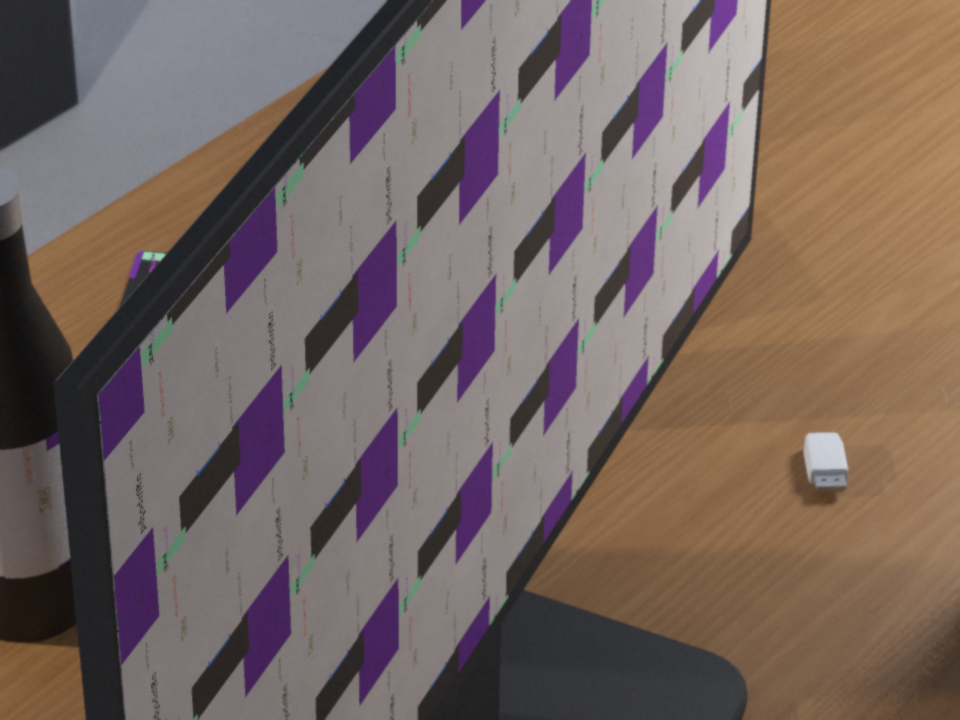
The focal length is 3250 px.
Q: How much depth separates the spot at (518, 529) from the plug at (826, 462)?
[A] 0.2m [B] 0.4m [C] 0.1m
A: A
Q: How much distance separates the camera from the spot at (597, 265)?
[A] 0.6m [B] 1.3m
A: B
Q: Calculate the distance from the spot at (379, 614) to the plug at (826, 462).
[A] 0.1m [B] 0.8m [C] 0.2m [D] 0.4m
A: D
Q: Let me check the distance from the spot at (597, 265) to the spot at (338, 570).
[A] 0.2m [B] 0.4m
A: A
Q: Is it the spot at (338, 570) or the spot at (65, 350) that's closer to the camera?
[A] the spot at (338, 570) [B] the spot at (65, 350)
A: A
Q: Find the distance between the spot at (630, 267) and the camera.
[A] 0.7m [B] 2.6m [C] 1.3m
A: C
Q: Tell me how far into the scene the spot at (379, 614) sits, measured from the camera.
[A] 1.2m [B] 2.4m
A: A
Q: camera to the spot at (525, 572) distance pls
[A] 0.6m [B] 0.3m [C] 2.9m [D] 1.3m
A: D
